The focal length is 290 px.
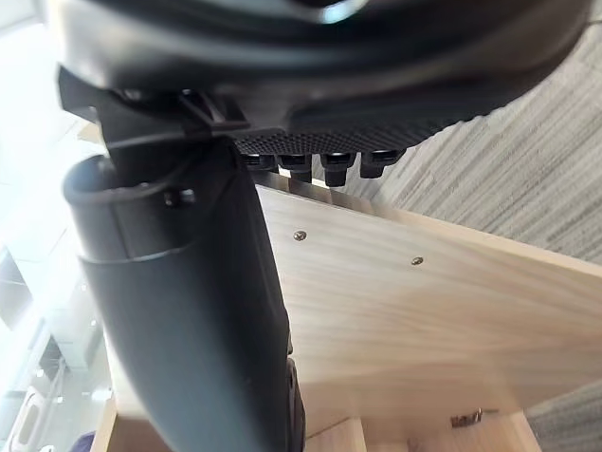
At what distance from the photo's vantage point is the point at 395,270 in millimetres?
204

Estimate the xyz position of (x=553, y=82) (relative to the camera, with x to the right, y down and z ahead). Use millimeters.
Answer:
(693, -395, 769)

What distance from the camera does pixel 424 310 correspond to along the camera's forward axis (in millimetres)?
247

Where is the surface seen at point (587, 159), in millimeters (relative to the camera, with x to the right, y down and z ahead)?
(675, -158, 655)

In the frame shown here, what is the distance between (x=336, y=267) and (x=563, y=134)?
87.1 cm

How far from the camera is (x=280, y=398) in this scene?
71 millimetres

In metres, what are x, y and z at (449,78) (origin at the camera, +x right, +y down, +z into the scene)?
(0.024, -0.024, 0.047)

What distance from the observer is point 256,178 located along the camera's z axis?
0.14m

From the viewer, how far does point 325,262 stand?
195 millimetres

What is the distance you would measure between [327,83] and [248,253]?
0.118ft

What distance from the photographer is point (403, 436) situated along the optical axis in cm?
64.0

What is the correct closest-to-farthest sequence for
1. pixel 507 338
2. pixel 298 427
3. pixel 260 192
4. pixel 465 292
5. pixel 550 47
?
1. pixel 550 47
2. pixel 298 427
3. pixel 260 192
4. pixel 465 292
5. pixel 507 338

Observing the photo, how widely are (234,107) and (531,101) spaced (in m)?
1.08

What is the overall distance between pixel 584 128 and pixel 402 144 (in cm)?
91.2

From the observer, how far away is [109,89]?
5.0cm

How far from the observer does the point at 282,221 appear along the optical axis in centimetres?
16.6

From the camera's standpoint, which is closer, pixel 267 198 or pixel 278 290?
pixel 278 290

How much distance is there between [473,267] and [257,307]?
0.20 metres

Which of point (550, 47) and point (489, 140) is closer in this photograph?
point (550, 47)

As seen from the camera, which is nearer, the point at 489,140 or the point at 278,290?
the point at 278,290

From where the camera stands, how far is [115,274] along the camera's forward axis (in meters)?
0.05

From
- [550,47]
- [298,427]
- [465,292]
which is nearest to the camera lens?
[550,47]

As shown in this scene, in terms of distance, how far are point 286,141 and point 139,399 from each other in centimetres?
6.8
